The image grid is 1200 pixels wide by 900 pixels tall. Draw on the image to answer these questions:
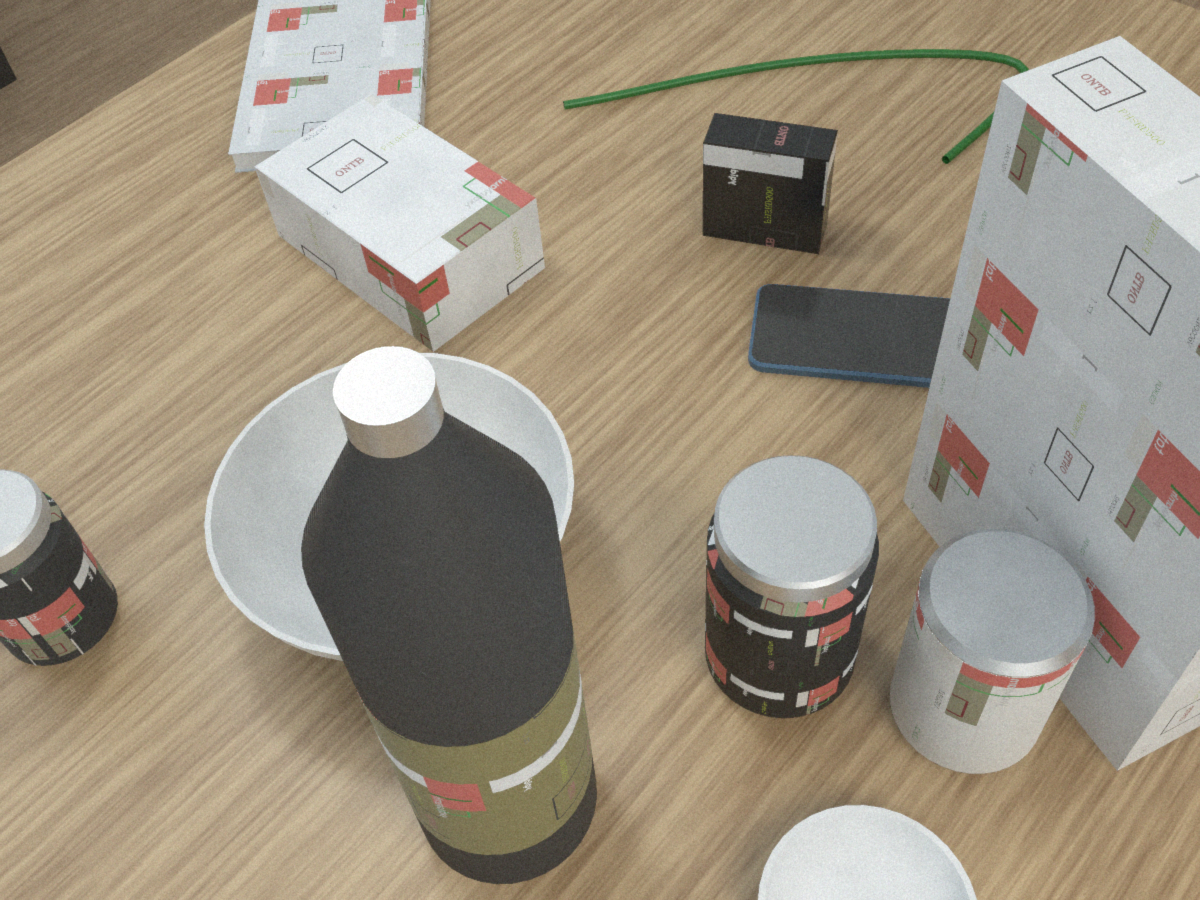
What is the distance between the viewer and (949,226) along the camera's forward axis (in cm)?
83.6

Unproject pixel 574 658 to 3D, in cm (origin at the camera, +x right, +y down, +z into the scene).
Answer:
(-1.0, 8.2, 49.3)

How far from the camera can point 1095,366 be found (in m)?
0.496

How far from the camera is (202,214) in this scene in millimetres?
887

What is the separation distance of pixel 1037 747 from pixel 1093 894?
0.072m

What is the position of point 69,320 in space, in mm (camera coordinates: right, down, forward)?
(-352, -86, 831)

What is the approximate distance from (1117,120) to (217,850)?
0.511 m

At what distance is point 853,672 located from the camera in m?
0.643

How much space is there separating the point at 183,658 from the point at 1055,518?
0.449 meters

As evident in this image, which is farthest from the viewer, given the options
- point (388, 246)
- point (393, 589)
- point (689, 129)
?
point (689, 129)

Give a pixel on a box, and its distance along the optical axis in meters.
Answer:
(404, 219), 0.779 meters

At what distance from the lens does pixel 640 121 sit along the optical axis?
922 millimetres

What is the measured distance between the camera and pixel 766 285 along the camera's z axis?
0.802m

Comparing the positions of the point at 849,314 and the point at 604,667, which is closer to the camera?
the point at 604,667

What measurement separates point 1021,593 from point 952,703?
0.059 m

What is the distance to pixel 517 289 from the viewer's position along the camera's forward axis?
2.703ft

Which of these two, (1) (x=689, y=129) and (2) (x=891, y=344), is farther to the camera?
(1) (x=689, y=129)

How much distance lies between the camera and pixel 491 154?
909 millimetres
